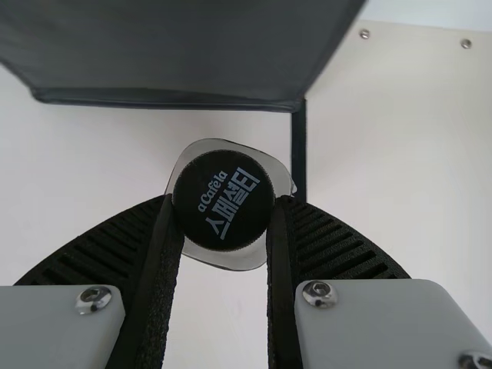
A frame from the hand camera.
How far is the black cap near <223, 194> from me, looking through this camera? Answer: 4.3 inches.
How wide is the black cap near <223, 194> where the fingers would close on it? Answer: 1.4 inches.
